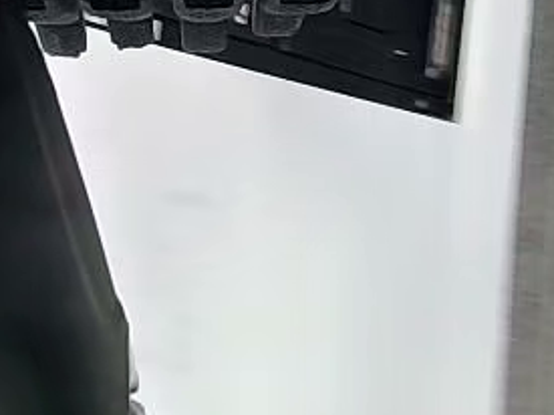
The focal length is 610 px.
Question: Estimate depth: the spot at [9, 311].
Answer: About 5 cm.

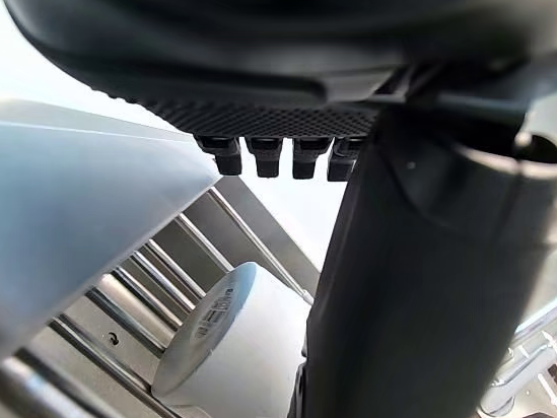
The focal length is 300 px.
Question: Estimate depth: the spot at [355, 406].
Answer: About 6 cm.

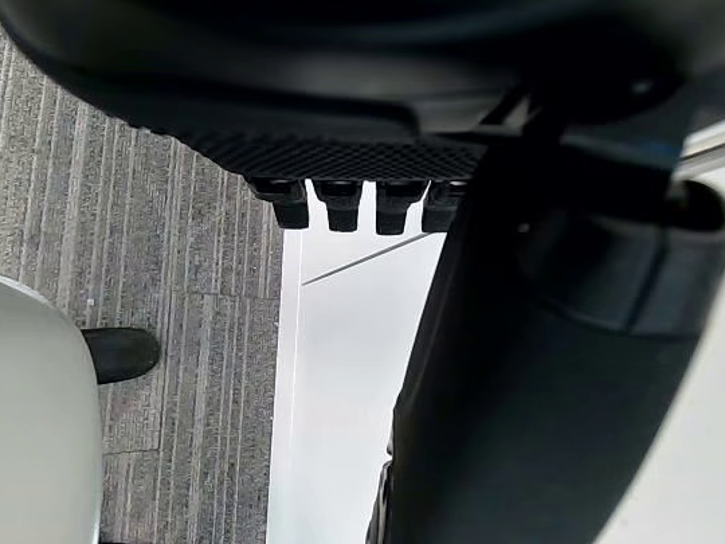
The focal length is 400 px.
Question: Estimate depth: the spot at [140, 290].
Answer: About 55 cm.

